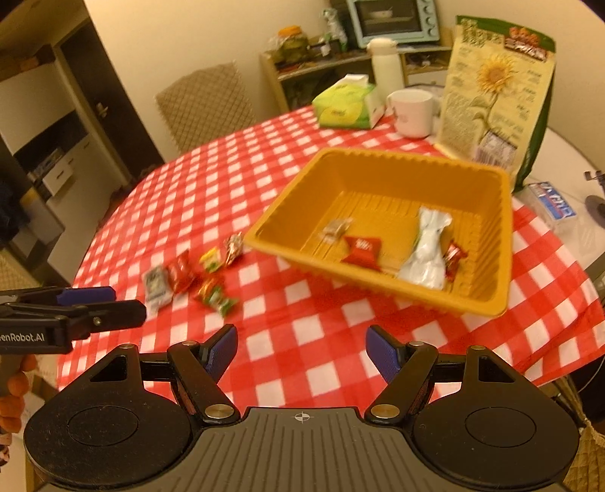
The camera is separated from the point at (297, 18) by 107 centimeters.
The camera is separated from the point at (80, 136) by 220 centimeters.
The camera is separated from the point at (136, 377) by 6 centimeters.
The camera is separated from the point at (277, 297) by 34 centimeters.
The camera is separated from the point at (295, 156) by 56 centimeters.
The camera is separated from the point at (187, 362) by 8 centimeters.
